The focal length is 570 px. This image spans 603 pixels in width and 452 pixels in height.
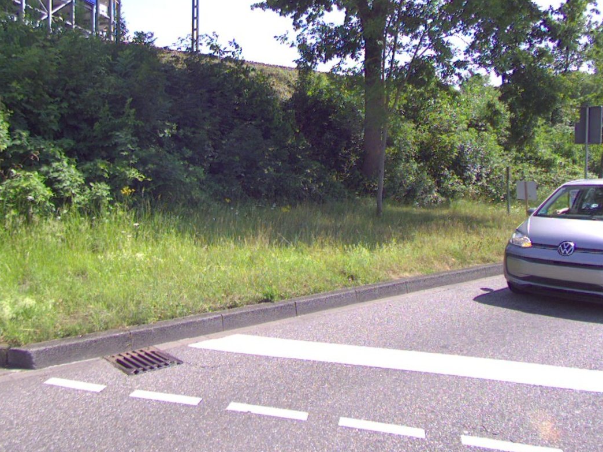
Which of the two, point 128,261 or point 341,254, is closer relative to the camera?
point 128,261

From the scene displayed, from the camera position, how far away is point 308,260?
26.7 ft

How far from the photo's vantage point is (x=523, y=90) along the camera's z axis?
15745 millimetres

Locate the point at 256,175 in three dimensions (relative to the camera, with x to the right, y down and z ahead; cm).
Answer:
(-107, -114, 1349)

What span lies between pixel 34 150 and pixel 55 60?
237 cm

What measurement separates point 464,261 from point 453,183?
42.6ft

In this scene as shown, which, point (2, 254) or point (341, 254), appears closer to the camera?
point (2, 254)

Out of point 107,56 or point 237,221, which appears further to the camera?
point 107,56

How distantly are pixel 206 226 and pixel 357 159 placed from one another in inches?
424

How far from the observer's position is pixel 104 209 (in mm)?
9065

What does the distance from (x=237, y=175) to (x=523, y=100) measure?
302 inches

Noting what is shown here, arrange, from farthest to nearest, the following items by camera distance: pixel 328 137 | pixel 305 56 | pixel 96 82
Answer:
pixel 328 137, pixel 305 56, pixel 96 82

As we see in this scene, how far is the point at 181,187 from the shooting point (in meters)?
11.2

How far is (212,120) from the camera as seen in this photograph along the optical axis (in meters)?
13.6

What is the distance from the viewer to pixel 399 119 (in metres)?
22.4

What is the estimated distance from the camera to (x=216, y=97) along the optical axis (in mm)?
16147

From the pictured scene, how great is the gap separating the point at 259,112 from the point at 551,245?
11.8m

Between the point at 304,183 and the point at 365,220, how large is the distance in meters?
4.52

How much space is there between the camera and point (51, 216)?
898 cm

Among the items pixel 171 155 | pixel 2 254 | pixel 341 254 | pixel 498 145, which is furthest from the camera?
pixel 498 145

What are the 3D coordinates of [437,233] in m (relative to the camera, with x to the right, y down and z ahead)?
(2.35, 0.10, 10.69)

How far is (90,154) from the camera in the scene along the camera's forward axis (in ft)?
35.6

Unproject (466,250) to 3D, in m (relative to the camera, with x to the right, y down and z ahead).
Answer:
(2.59, 0.36, 9.75)
